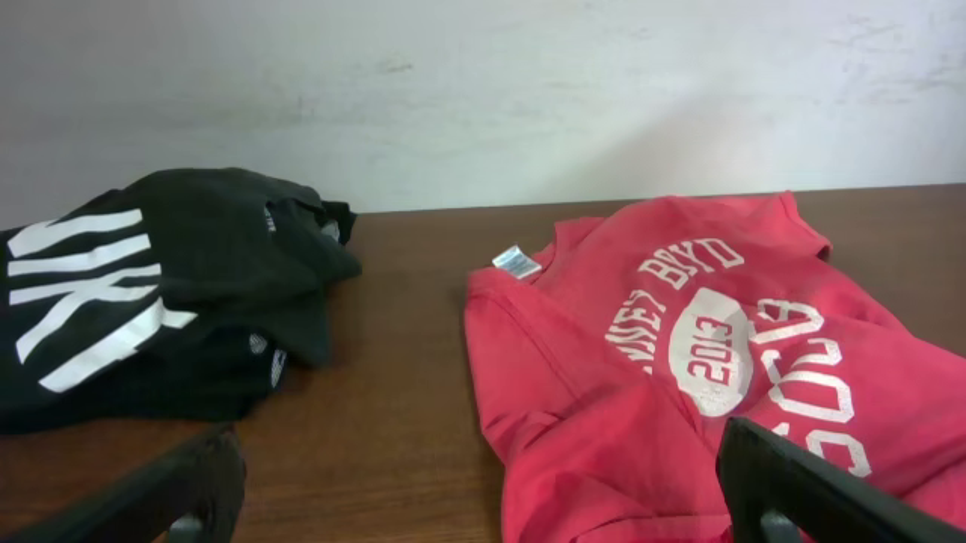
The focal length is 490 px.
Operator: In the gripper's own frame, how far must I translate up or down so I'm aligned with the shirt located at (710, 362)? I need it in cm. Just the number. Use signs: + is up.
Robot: -14.6
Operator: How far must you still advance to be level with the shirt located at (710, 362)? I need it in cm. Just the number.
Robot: 22.4
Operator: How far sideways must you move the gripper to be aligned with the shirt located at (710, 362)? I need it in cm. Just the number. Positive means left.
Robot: -16.6
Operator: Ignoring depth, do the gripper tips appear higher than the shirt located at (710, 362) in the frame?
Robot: no
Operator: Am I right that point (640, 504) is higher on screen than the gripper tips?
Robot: no
